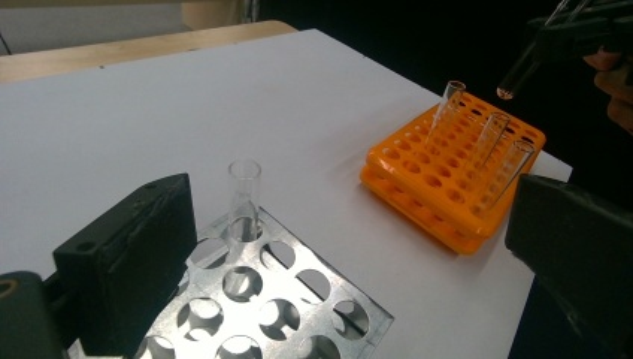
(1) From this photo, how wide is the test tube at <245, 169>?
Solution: 1.2 cm
